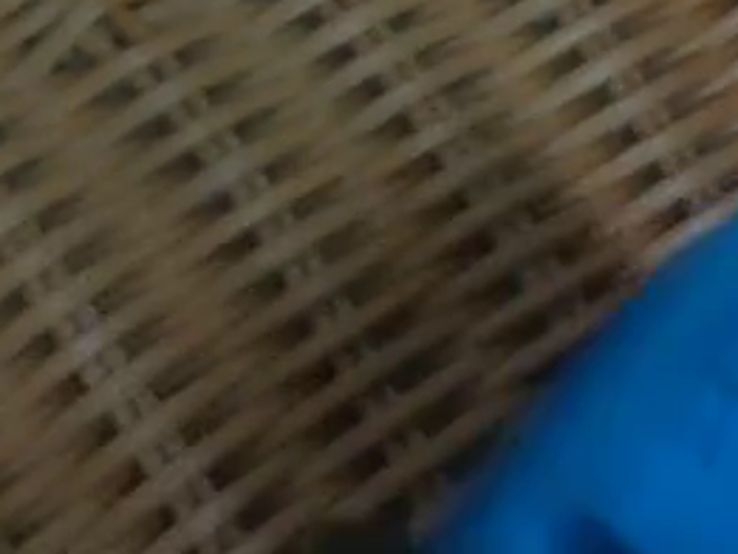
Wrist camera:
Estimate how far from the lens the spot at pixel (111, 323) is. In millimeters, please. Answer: Depth: 181 millimeters.
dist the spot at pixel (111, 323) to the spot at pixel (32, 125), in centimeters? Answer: About 2.3 centimeters, straight-line.
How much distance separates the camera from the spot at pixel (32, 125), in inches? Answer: 7.3 inches from the camera.
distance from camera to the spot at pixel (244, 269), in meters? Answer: Looks like 0.187 meters.
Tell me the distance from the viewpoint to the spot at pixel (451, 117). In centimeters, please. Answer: The depth is 19.8 centimeters.
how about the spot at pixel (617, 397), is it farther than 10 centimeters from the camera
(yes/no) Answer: yes
